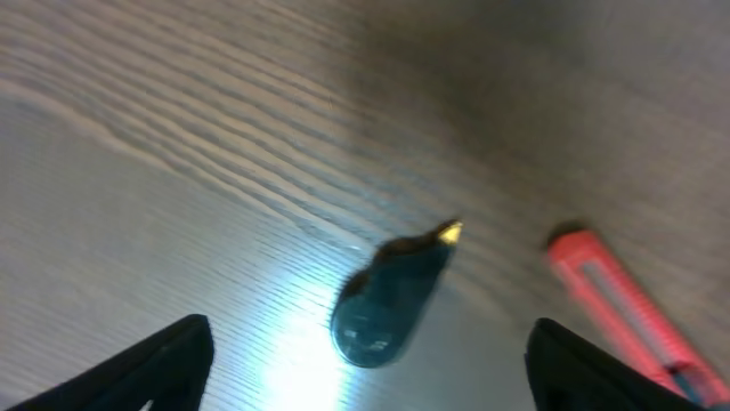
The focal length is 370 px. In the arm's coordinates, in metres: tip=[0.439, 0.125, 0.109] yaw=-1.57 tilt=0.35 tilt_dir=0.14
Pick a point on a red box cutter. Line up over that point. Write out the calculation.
Red box cutter: pixel (655, 349)
Going straight down, the gripper lands at: (377, 241)
Offset right in the picture ~ 0.156 m
Offset up in the picture ~ -0.056 m
Picture right, in the arm's axes = (cos(yaw), sin(yaw)) = (cos(-1.57), sin(-1.57)) = (0.001, -1.000)
Picture up, in the arm's axes = (-sin(yaw), cos(yaw)) = (1.000, 0.001)
Move = offset right * picture right + offset up * picture up = 0.156 * (0.001, -1.000) + (-0.056) * (1.000, 0.001) = (-0.056, -0.156) m
Goal = tip + move = (0.439, 0.125) + (-0.056, -0.156) = (0.383, -0.031) m
Length of the move = sqrt((-0.056)**2 + (-0.156)**2) = 0.166 m
Lined up before moving (within 0.02 m)? 0.166 >= 0.02, so no
